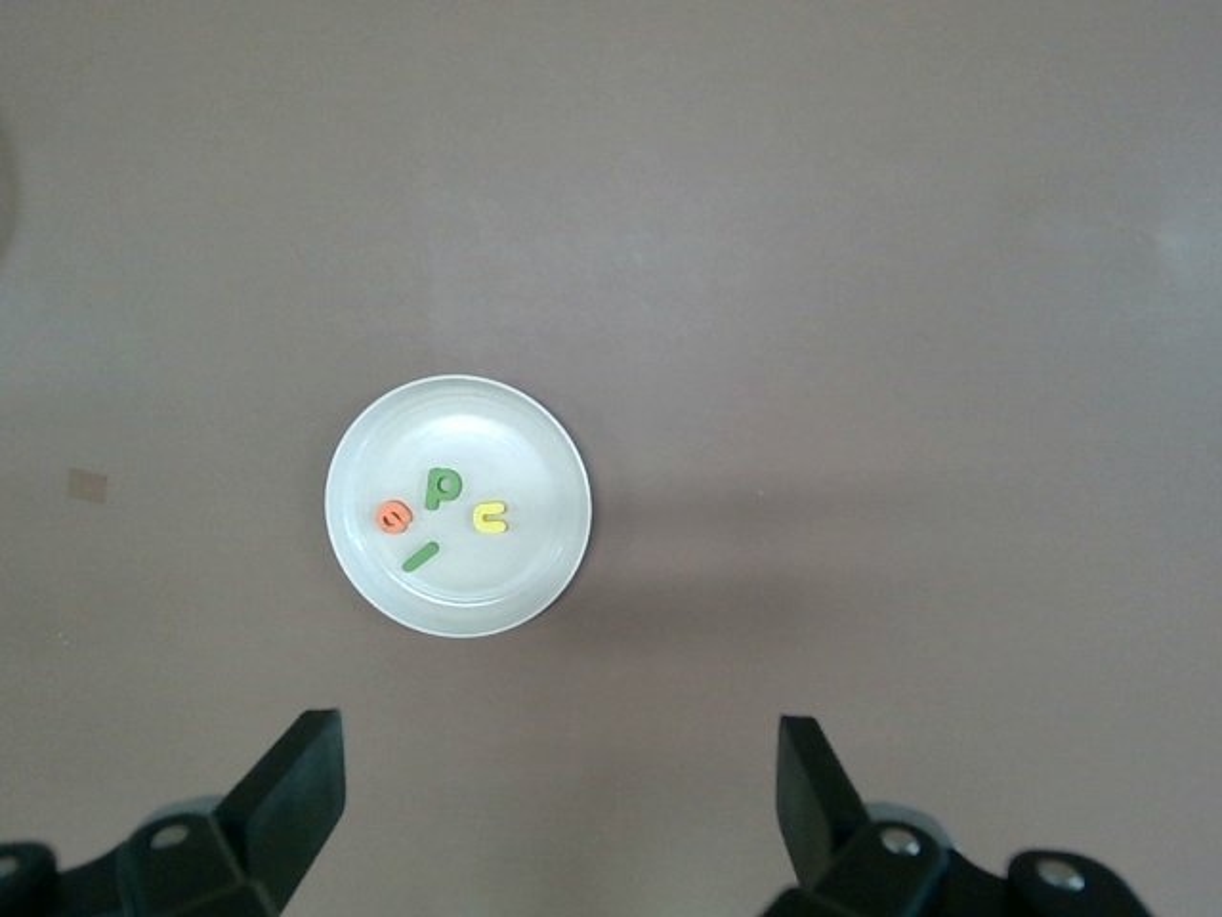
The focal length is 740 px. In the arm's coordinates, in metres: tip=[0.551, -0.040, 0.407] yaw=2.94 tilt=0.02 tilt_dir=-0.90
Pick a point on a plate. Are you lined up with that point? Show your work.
Plate: pixel (461, 511)
Spot straight below the gripper: (606, 485)
Error right in the picture ≈ -0.112 m
Error up in the picture ≈ -0.019 m
Picture right, in the arm's axes = (cos(yaw), sin(yaw)) = (cos(2.94), sin(2.94)) = (-0.980, 0.200)
Picture up, in the arm's axes = (-sin(yaw), cos(yaw)) = (-0.200, -0.980)
Move = error right · picture right + error up · picture up = -0.112 · (-0.980, 0.200) + (-0.019) · (-0.200, -0.980) = (0.114, -0.004) m
Target = tip + move = (0.551, -0.040) + (0.114, -0.004) = (0.665, -0.044) m
Length of the move = √(0.114² + (-0.004)²) = 0.114 m
Lined up (within 0.02 m)? 0.114 ≥ 0.02, so no
